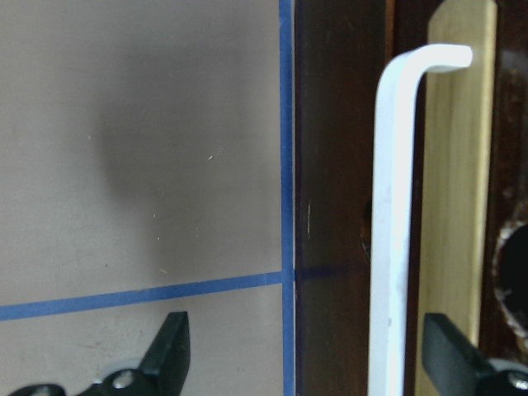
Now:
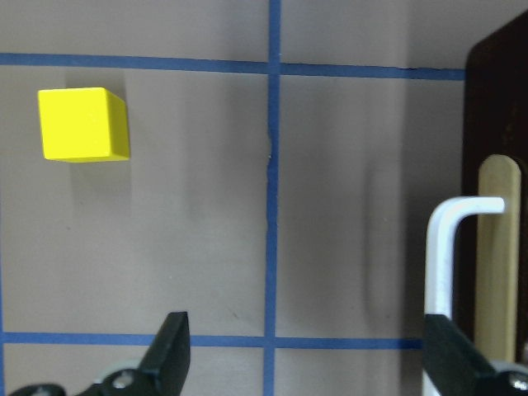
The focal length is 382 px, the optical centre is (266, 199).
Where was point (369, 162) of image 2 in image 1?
[59, 57]
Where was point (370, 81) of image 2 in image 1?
out of view
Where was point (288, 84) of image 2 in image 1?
out of view
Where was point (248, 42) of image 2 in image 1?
out of view
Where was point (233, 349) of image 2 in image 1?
out of view
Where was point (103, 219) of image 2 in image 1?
out of view
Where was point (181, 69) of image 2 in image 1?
out of view
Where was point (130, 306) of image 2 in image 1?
out of view
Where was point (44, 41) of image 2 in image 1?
out of view
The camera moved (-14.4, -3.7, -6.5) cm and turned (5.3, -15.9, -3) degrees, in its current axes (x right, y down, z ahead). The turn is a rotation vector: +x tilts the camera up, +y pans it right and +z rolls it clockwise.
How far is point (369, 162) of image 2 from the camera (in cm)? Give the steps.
Same point in image 1: (59, 57)
Lens distortion: small
Corrected for the turn = (59, 57) rotated by (-5.3, 15.9, 3) degrees = (190, 101)
Parallax in x = 190 − 369 = -179 px
Pixels from centre = 190 − 266 = -76 px
Depth = (focal length × move right − pixels from centre × move ahead) / parallax = (382 × (-14.4) − (-76) × (-6.5)) / (-179) = (-5500.8 − 494) / (-179) = -5994.8 / (-179) = 33.5 cm
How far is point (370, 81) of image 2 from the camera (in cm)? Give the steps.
Same point in image 1: out of view, so can't triangulate
Estimated depth ≈ 33.4 cm
